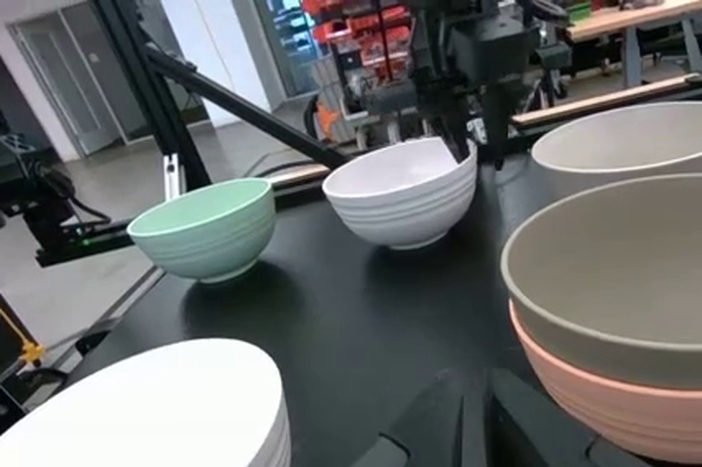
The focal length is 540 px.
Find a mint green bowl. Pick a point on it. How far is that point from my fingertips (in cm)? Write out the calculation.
Where the fingertips would meet: pixel (468, 391), depth ≈ 10.9 cm
Mint green bowl: pixel (203, 235), depth ≈ 49.4 cm
Ahead = object depth - fingertip depth = 49.4 - 10.9 = 38.5 cm
Right of the fingertips ≈ -20.9 cm
Down from the fingertips ≈ -7.8 cm
Distance = sqrt(ahead^2 + right^2 + down^2) = sqrt(38.5^2 + (-20.9)^2 + (-7.8)^2) = 44.5 cm
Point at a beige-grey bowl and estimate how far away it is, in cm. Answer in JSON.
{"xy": [655, 138], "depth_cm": 49.8}
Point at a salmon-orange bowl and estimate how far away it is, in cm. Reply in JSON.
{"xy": [676, 426], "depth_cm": 18.8}
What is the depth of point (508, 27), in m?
0.40
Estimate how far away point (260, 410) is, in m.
0.28
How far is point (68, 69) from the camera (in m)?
4.85
